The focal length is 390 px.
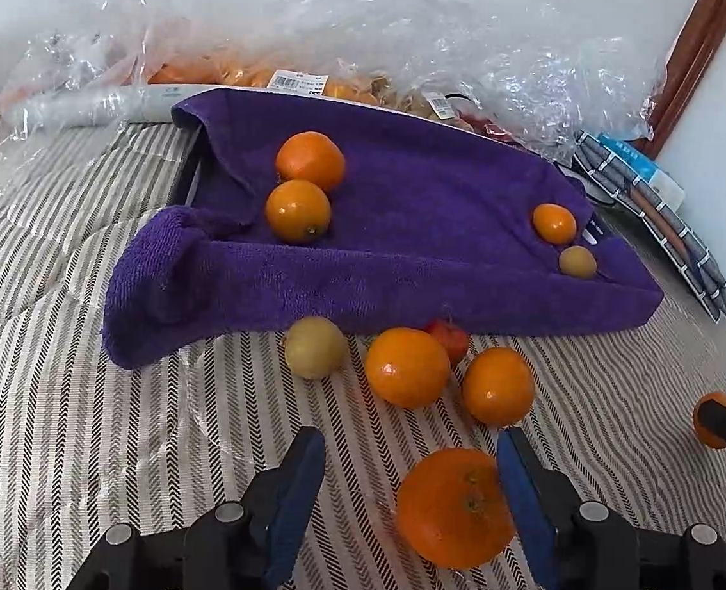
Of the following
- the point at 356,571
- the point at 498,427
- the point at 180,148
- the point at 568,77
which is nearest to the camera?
the point at 356,571

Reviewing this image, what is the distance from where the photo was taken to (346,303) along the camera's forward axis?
165mm

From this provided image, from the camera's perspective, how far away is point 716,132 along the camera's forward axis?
0.446m

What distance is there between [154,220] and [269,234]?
2.87 inches

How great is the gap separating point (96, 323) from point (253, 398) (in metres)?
0.082

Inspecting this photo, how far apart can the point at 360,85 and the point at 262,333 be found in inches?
12.21

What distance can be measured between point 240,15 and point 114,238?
1.061 ft

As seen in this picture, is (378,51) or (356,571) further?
(378,51)

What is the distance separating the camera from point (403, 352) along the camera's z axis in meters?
0.145

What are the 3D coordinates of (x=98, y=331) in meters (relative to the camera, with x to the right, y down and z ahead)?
(-0.116, 0.012, 0.143)

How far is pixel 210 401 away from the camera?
0.138m

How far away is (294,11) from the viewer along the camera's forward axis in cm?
34.8

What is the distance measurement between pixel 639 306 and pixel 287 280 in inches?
9.35

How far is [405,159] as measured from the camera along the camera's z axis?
12.65 inches

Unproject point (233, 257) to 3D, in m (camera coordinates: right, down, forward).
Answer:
(-0.049, -0.015, 0.143)

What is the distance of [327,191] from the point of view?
9.02 inches

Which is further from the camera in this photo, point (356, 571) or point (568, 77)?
point (568, 77)

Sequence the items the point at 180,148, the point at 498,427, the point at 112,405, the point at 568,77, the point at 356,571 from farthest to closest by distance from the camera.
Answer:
1. the point at 568,77
2. the point at 180,148
3. the point at 498,427
4. the point at 112,405
5. the point at 356,571

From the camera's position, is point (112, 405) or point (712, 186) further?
point (712, 186)

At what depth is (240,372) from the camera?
0.151 meters

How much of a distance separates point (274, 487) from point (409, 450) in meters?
0.075

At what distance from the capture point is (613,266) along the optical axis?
28.2 cm

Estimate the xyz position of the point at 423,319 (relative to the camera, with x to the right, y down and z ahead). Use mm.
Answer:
(28, 12, 181)
